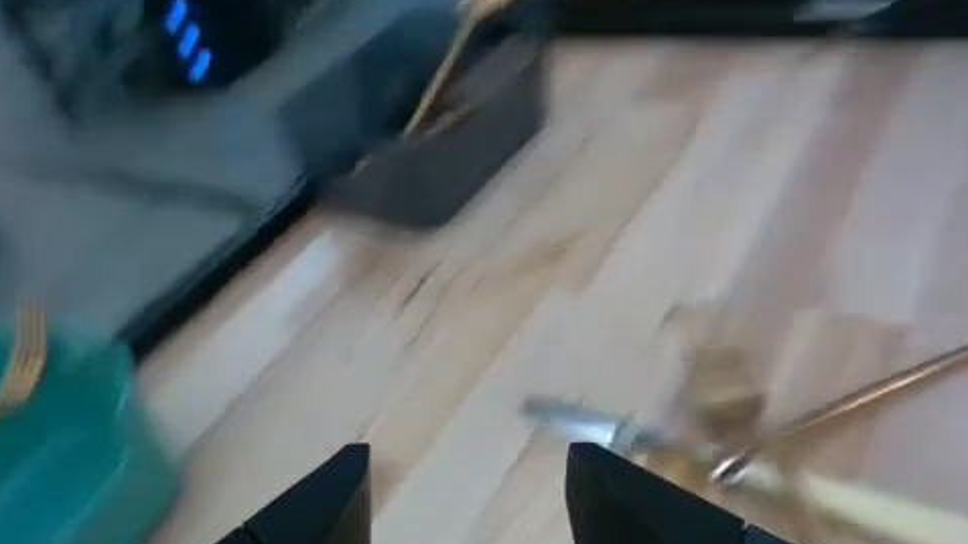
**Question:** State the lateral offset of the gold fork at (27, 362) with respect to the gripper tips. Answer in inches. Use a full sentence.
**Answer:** The horizontal offset in the image from the tool tip to the gold fork at (27, 362) is 8.7 in left.

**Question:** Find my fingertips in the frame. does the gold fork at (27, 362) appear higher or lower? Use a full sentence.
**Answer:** The gold fork at (27, 362) is higher in the frame.

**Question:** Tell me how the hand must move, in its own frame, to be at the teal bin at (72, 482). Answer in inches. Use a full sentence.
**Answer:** Using the gripper's own axes, the move from the fingertips to the teal bin at (72, 482) is 8.2 in left, 5.6 in down and 9.3 in forward.

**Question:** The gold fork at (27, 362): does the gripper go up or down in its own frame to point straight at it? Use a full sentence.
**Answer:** For pointing at the gold fork at (27, 362), the required vertical shift in the gripper's frame is down.

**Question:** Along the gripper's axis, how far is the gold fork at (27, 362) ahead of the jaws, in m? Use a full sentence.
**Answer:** In the pointing direction, the distance still to close between the jaws and the gold fork at (27, 362) is 0.238 m.

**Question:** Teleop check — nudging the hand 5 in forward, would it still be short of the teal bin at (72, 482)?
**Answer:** Yes.

